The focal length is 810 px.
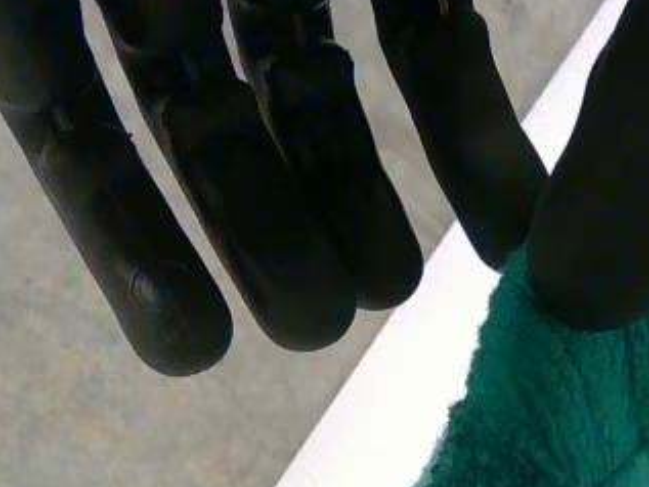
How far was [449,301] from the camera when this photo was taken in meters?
0.61

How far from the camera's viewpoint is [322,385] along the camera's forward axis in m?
0.68

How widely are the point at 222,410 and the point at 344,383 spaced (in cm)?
10.8

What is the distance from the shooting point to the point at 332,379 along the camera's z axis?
686 mm

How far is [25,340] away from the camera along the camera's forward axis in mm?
612

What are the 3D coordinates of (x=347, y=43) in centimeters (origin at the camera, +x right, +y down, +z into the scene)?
(2.1, -16.8, 71.4)

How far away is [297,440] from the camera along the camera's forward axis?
2.204 ft

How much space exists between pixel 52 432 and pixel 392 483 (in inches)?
10.87

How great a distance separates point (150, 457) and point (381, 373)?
195 millimetres

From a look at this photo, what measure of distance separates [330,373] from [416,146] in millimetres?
215

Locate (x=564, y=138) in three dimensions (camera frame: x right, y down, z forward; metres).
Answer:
(0.193, -0.084, 0.650)

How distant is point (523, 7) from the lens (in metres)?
0.77

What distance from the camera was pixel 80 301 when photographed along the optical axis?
627 millimetres

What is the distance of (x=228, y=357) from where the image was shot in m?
0.66

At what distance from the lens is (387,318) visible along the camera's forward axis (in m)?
0.70

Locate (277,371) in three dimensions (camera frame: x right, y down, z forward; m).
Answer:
(-0.039, 0.108, 0.672)
